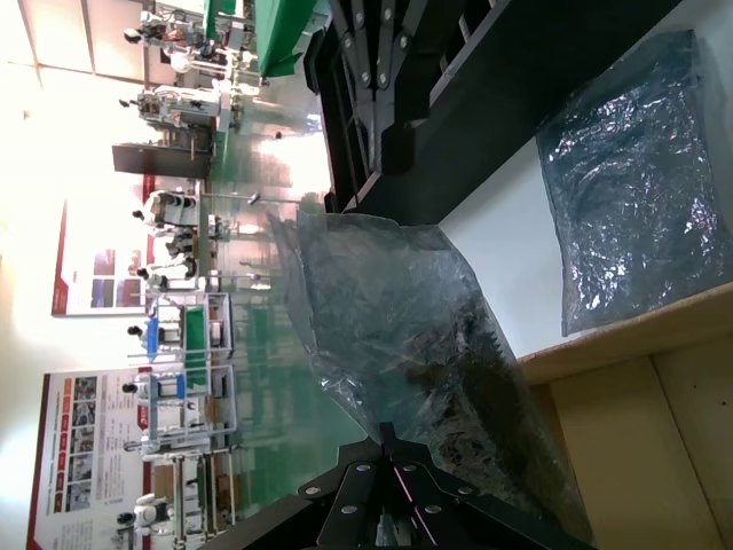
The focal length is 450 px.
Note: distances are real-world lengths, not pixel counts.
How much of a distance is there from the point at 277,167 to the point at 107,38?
4.059 meters

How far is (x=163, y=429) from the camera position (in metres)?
5.877

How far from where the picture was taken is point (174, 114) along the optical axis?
18.604 feet

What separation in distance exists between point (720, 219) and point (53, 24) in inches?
305.24

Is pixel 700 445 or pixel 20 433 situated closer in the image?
pixel 700 445

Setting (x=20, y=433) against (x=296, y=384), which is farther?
(x=20, y=433)

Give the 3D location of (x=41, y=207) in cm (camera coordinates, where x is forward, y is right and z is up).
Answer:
(663.7, -480.3, 96.8)

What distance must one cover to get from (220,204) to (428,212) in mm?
6885

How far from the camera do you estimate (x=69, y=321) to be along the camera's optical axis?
6443mm

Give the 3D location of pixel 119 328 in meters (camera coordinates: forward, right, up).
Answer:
(6.614, -3.611, -0.822)

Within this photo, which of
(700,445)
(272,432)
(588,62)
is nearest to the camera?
(700,445)

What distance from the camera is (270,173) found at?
14.702 feet

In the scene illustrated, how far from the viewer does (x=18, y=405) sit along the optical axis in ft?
19.625

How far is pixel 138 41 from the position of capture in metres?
4.577

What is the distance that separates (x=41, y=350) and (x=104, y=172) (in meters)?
2.816

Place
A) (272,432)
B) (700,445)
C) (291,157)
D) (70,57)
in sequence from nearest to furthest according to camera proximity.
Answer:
(700,445)
(291,157)
(272,432)
(70,57)

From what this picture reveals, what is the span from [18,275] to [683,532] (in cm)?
792.7

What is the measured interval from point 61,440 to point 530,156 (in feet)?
24.204

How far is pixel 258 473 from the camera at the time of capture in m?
5.143

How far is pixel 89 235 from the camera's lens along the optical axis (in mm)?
6808

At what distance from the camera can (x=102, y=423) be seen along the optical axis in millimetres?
6217

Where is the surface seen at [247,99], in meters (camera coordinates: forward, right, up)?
(5.275, -1.361, 2.046)

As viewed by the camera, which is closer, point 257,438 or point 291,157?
point 291,157
